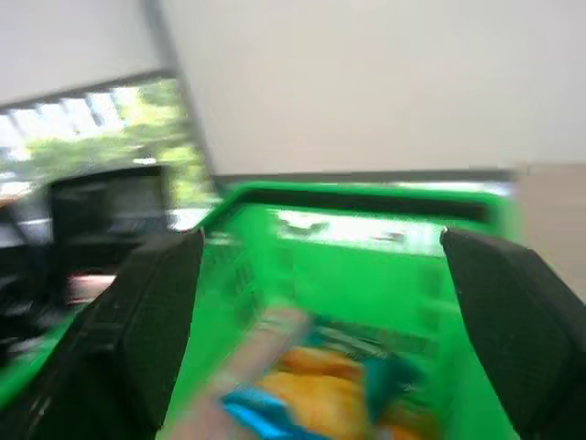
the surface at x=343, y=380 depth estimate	270 mm
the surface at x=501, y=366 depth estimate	75 mm
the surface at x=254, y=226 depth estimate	350 mm
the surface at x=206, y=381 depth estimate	298 mm
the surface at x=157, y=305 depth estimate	70 mm
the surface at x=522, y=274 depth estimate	70 mm
